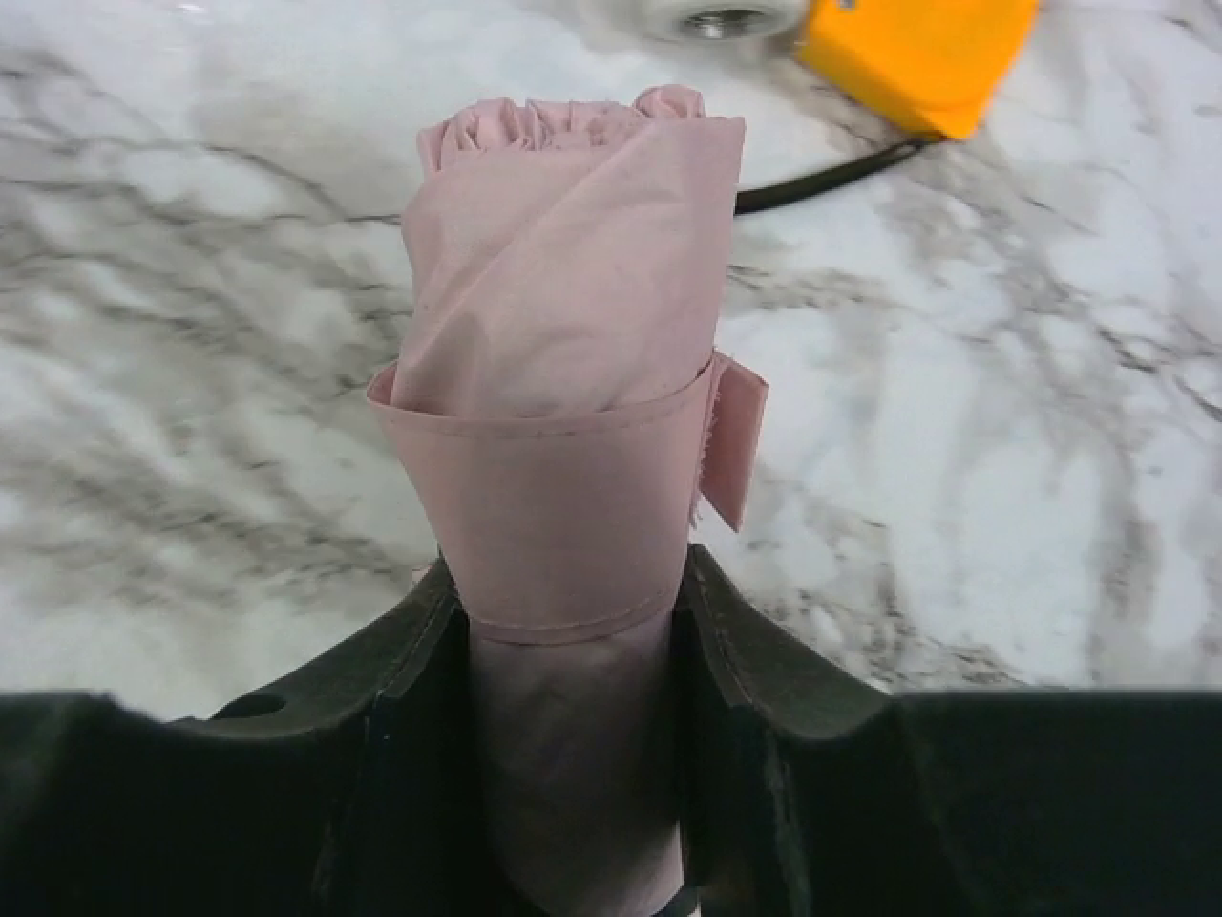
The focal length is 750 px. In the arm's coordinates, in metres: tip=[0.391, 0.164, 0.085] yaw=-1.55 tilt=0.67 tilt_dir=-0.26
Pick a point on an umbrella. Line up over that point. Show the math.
Umbrella: pixel (564, 383)
Spot straight below the gripper: (585, 561)
Offset right in the image ≈ -0.011 m
Offset up in the image ≈ 0.042 m
Image right, in the arm's axes = (cos(yaw), sin(yaw)) = (cos(-1.55), sin(-1.55)) = (0.021, -1.000)
Image up, in the arm's axes = (-sin(yaw), cos(yaw)) = (1.000, 0.021)
Move = offset right * image right + offset up * image up = -0.011 * (0.021, -1.000) + 0.042 * (1.000, 0.021) = (0.042, 0.012) m
Goal = tip + move = (0.391, 0.164) + (0.042, 0.012) = (0.433, 0.176) m
Length of the move = sqrt(0.042^2 + 0.012^2) = 0.044 m
Lined up before the move (within 0.02 m)? 0.044 >= 0.02, so no
